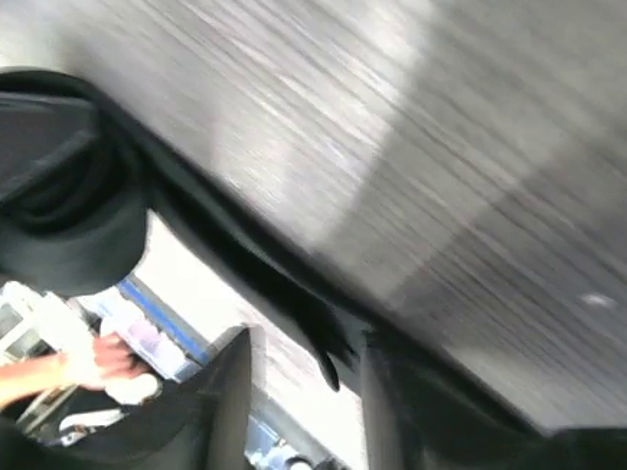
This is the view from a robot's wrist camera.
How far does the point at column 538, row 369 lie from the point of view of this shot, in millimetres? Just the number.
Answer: 109
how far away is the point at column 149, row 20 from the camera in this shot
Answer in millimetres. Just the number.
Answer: 117
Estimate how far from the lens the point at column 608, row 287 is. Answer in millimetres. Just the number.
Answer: 80
